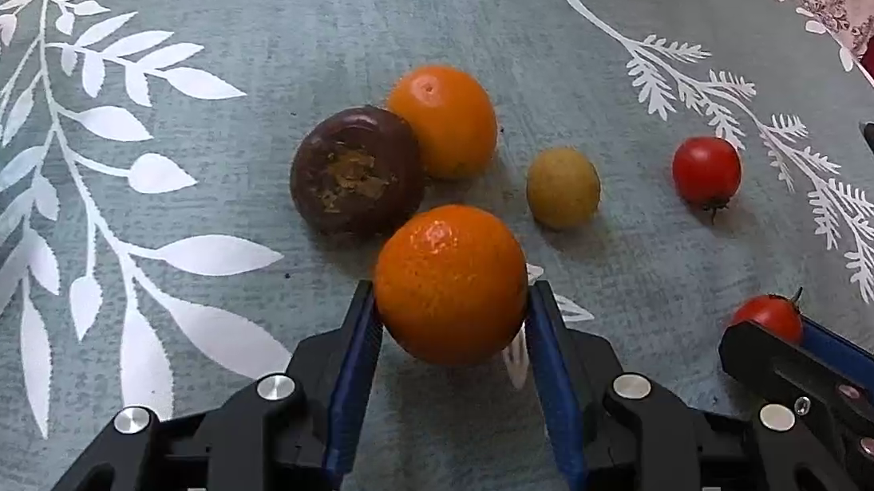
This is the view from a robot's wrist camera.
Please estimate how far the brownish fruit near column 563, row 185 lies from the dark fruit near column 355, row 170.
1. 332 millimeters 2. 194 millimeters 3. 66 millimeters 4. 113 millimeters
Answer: 3.
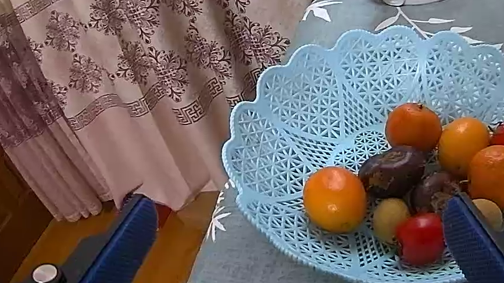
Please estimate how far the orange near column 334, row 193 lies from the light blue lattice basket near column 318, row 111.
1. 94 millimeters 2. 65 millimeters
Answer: 1.
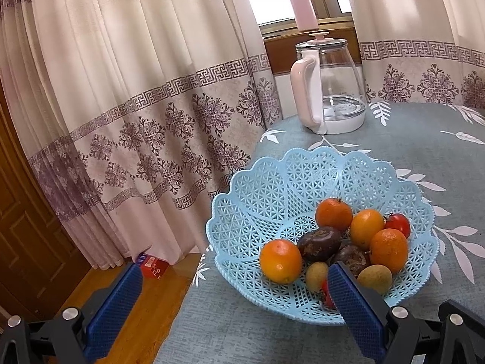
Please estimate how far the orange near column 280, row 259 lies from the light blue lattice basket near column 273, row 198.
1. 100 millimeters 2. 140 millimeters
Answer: 1.
